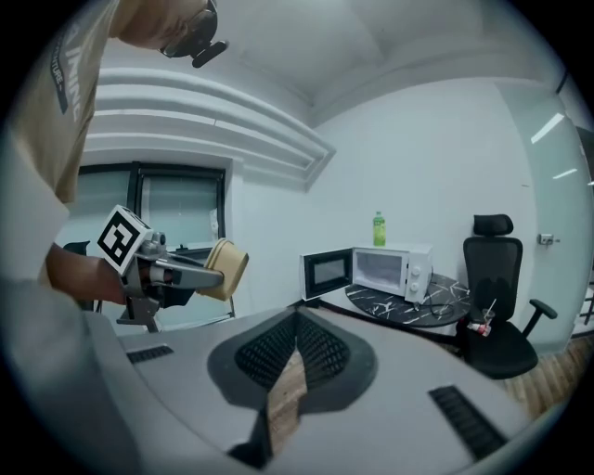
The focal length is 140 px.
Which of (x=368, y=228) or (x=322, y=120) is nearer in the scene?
(x=368, y=228)

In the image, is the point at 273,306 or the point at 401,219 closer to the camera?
the point at 401,219

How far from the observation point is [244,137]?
1192mm

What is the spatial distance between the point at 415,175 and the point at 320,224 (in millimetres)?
1144

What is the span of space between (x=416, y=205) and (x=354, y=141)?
0.94m

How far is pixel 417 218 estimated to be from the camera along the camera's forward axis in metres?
0.98

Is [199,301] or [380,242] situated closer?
[380,242]

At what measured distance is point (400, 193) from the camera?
1059 mm

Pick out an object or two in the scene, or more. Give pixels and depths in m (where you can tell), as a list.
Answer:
- green bottle (379,229): 0.758 m
- microwave (398,269)

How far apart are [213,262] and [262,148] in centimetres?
158.3

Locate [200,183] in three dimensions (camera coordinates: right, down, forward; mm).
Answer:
(-1028, -571, 1264)

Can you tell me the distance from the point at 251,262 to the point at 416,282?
4.403ft

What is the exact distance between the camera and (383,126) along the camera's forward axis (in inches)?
41.59

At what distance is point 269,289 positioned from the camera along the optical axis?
1.54 metres

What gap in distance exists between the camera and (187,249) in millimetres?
1206

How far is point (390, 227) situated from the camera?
3.783ft

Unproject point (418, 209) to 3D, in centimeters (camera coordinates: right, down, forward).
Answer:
(102.3, -23.5, 96.5)

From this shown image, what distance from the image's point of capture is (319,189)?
1.72 meters
